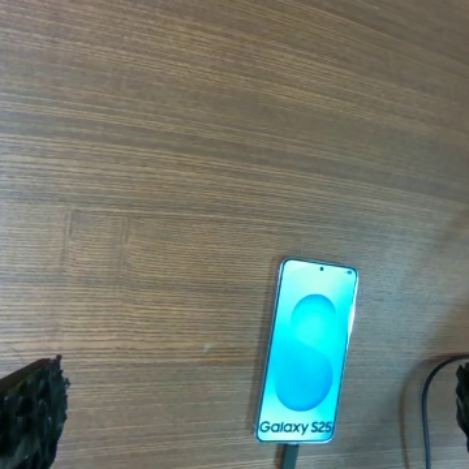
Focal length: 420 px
How long is the phone, measured along its longest visible side?
A. 0.426 meters
B. 0.727 meters
C. 0.147 meters
D. 0.250 meters
-> C
How far does the phone lie from the point of view of this shot?
A. 0.343 meters
B. 0.747 meters
C. 0.072 meters
D. 0.157 meters
-> A
